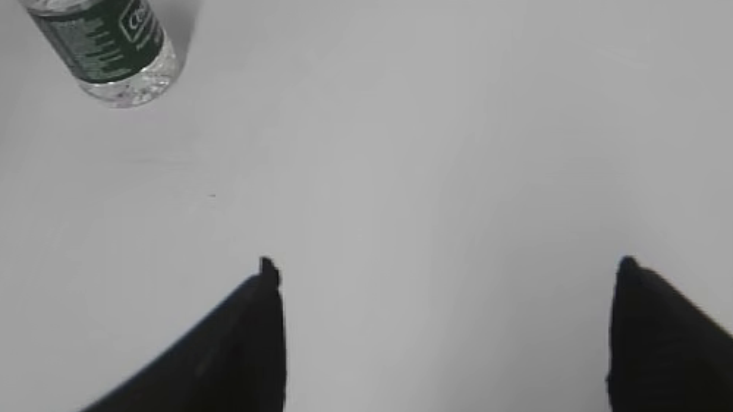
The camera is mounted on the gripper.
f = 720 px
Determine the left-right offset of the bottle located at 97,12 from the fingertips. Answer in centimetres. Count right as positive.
-18.5

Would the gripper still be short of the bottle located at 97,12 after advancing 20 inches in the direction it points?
No.

